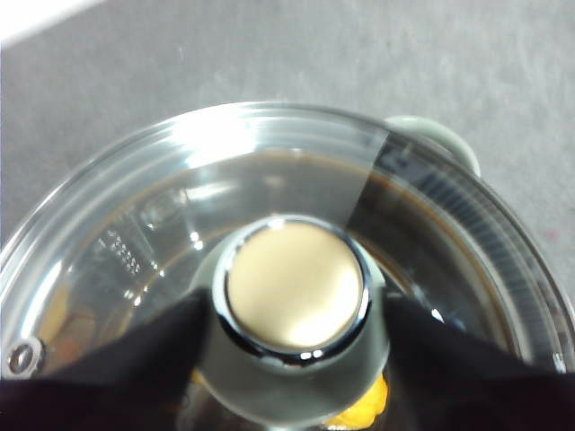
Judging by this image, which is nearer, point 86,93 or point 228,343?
point 228,343

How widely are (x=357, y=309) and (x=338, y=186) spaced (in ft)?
0.407

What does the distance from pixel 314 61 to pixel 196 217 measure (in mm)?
281

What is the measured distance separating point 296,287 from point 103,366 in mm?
55

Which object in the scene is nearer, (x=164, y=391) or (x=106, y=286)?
(x=164, y=391)

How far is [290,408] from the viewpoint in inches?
4.72

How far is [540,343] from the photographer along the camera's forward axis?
0.181 metres

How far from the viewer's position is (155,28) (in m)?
0.448

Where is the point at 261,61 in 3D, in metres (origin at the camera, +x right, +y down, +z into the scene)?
(-0.034, -0.164, 0.433)

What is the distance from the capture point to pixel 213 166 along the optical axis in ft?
0.716

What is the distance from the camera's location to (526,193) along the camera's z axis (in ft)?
1.223

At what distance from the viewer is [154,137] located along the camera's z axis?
205 mm

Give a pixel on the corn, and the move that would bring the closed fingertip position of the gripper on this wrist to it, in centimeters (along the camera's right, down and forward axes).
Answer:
(359, 415), offset (3.4, 7.6, 7.8)

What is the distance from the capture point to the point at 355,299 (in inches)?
4.71

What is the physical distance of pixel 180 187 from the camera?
0.214 meters

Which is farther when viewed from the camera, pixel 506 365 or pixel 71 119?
pixel 71 119

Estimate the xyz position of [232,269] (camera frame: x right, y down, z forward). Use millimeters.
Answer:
(-19, 16, 123)

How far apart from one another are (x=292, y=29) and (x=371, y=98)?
0.129 m
